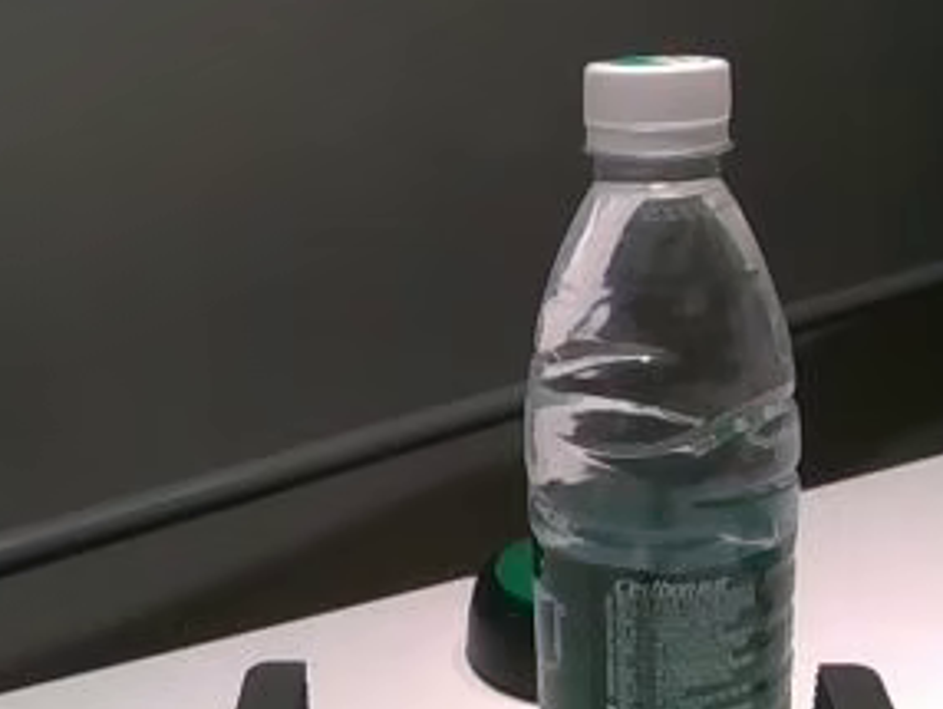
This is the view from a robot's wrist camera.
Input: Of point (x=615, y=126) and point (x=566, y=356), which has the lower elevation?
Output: point (x=566, y=356)
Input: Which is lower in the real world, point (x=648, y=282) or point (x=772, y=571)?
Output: point (x=772, y=571)
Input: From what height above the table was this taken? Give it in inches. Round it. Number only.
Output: 10
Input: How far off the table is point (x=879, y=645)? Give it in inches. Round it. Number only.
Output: 0
